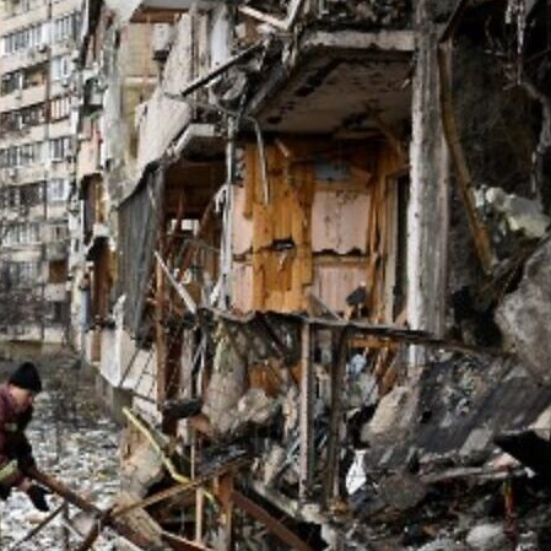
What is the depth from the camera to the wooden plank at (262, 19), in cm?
862.5
